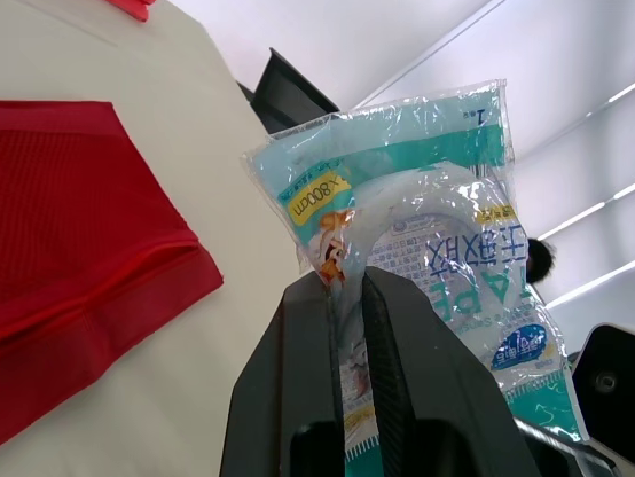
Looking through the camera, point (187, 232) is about 0.369 meters away.
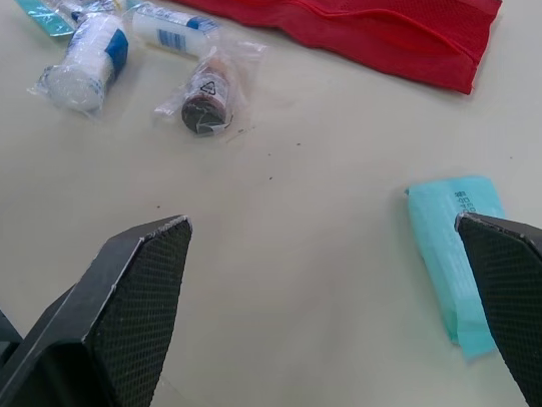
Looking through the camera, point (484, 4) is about 0.389 meters away.
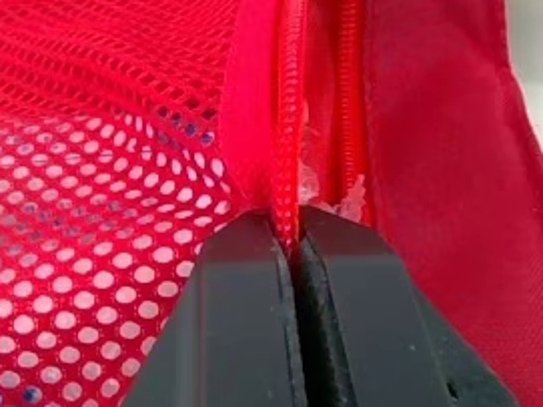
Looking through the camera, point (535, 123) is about 0.179 meters away.
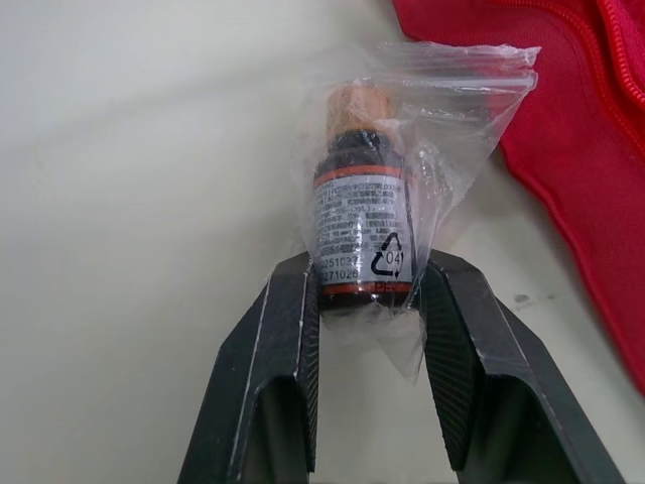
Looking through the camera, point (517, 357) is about 0.059 meters away.
